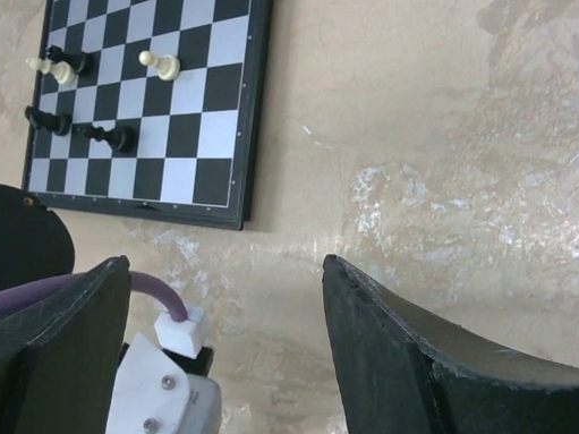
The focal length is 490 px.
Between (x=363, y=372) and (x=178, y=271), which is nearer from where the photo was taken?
(x=363, y=372)

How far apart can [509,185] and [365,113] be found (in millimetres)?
96

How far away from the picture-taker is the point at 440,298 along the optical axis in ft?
0.95

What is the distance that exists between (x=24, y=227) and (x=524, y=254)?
0.24 metres

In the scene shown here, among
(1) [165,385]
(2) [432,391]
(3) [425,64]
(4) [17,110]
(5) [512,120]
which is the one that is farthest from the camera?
(4) [17,110]

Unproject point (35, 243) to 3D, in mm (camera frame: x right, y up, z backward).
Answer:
(-102, -11, -187)

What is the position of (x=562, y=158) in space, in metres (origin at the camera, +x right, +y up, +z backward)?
(0.136, 0.030, -0.265)

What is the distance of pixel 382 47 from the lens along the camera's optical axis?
321 mm

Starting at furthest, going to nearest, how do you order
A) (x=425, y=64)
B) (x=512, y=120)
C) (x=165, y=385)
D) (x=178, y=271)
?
1. (x=178, y=271)
2. (x=425, y=64)
3. (x=512, y=120)
4. (x=165, y=385)

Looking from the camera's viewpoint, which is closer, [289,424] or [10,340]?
[10,340]

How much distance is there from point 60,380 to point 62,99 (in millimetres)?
466

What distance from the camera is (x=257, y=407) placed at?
35.0 cm

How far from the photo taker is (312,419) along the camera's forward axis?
0.33 m

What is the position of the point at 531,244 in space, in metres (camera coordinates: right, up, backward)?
(0.123, -0.014, -0.269)

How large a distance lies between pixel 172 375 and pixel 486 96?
22.2 centimetres

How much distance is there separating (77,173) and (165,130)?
0.13m

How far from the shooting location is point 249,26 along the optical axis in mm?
355

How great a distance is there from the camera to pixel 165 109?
1.297ft

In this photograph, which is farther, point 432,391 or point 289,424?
point 289,424

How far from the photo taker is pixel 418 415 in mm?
78

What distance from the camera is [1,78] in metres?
0.61

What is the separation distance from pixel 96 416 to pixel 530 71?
0.27 m

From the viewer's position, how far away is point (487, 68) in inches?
11.30
